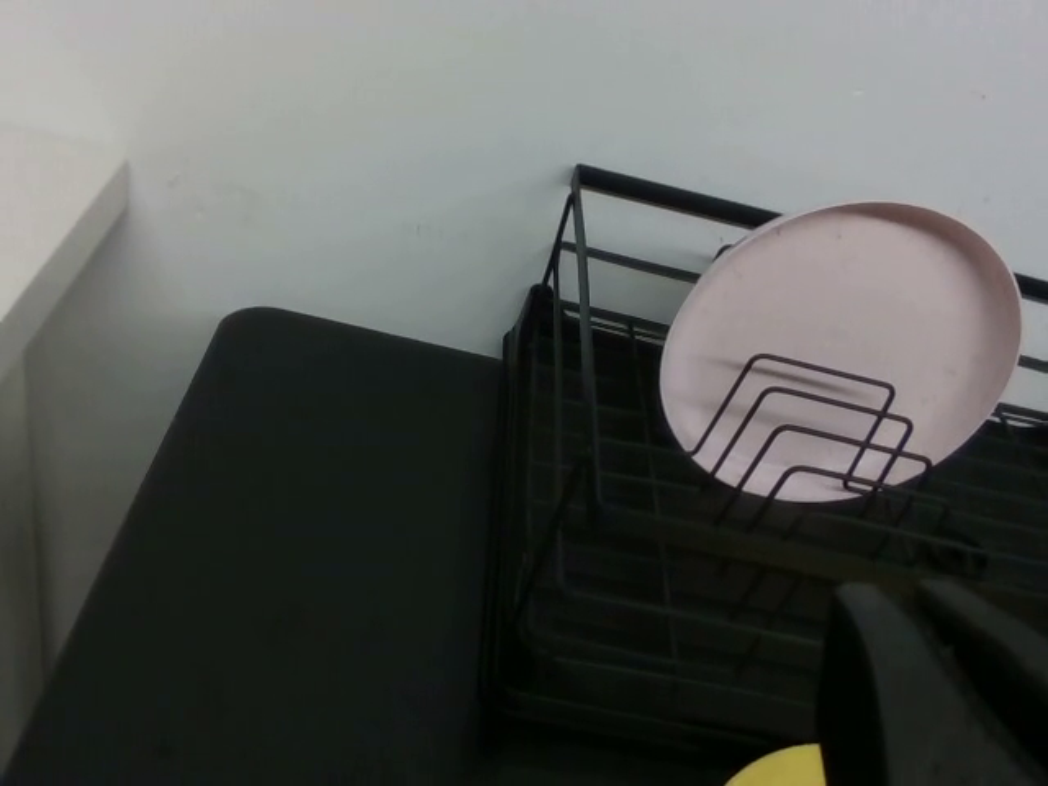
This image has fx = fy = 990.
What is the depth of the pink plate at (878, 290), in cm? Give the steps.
Real size ≈ 20.2 cm
Edge pixels: (661, 394), (1019, 310)
Size in pixels = √((1019 - 661)² + (394 - 310)²) = 368 px
Depth = focal length · real size / size in pixels = 990 · 20.2 / 368 = 54.3 cm
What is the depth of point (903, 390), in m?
0.599
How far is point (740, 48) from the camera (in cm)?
62.9
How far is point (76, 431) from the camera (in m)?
0.858
